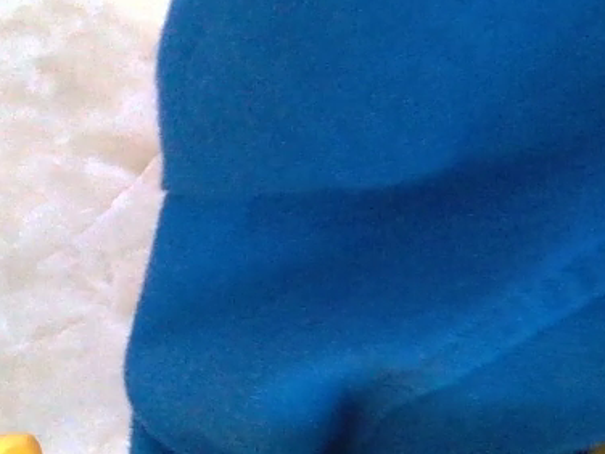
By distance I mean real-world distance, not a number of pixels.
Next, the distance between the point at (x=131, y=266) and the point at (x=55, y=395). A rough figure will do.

about 7 cm

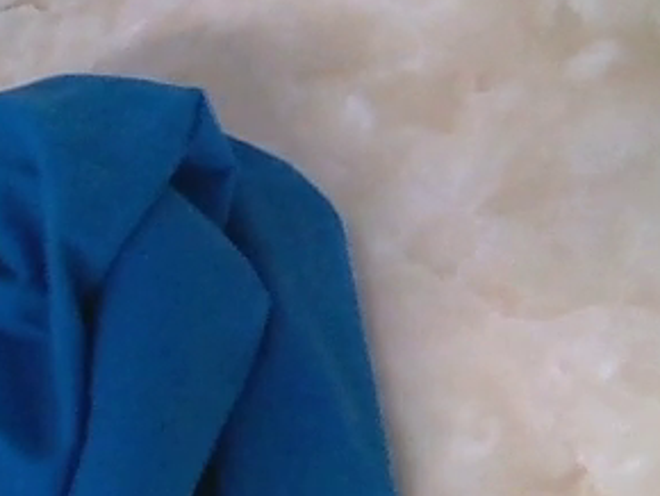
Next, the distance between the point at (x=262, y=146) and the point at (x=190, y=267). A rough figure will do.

about 10 cm

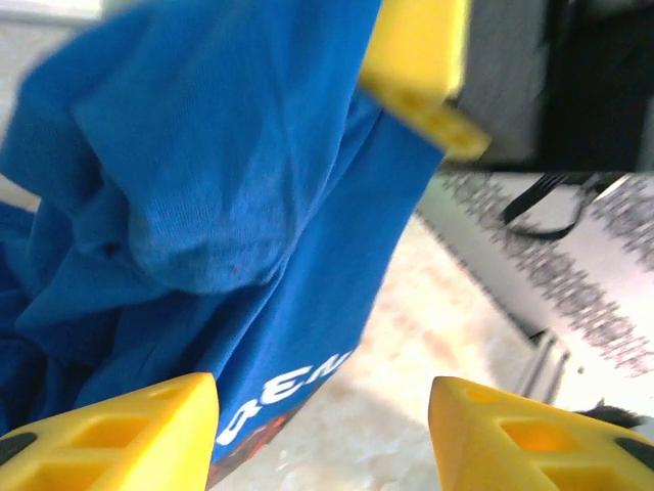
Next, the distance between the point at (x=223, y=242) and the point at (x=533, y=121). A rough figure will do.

about 10 cm

